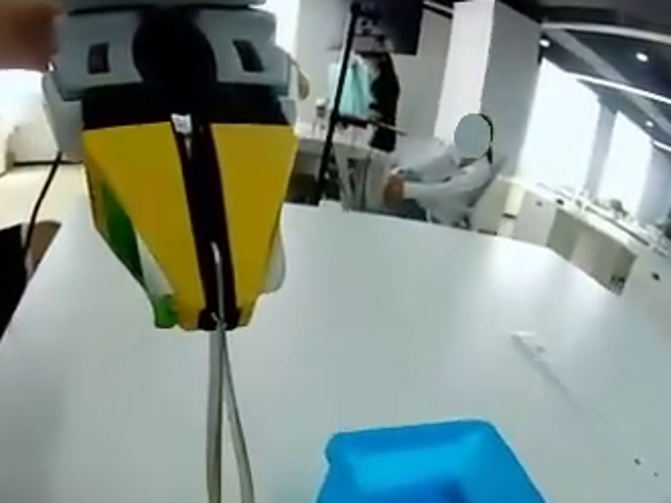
[request] Would you say the spot at 76,424 or the spot at 442,94 is farther from the camera?
[reply] spot at 442,94
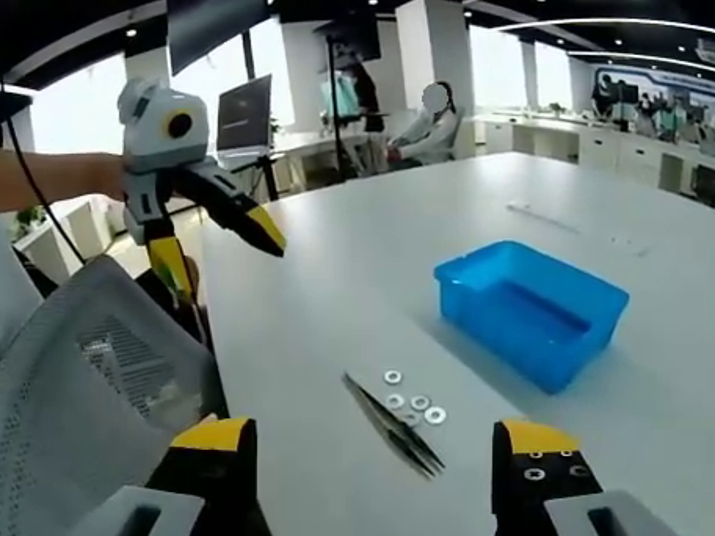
[request] Would you say the spot at 375,433 or the spot at 472,533 is farther from the camera?
[reply] spot at 375,433
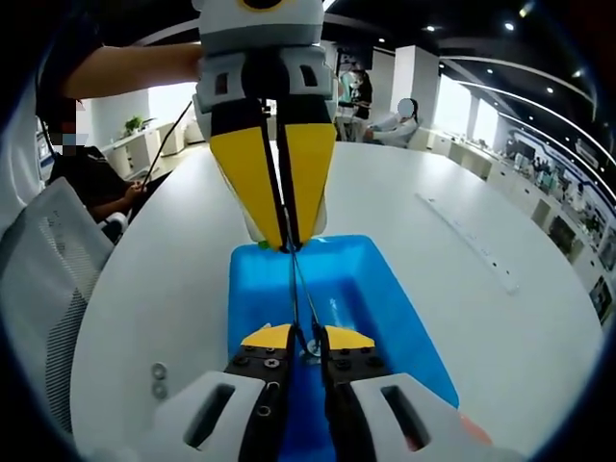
[request] Would you say the spot at 259,213 or the spot at 385,84 is farther from the camera?
[reply] spot at 385,84
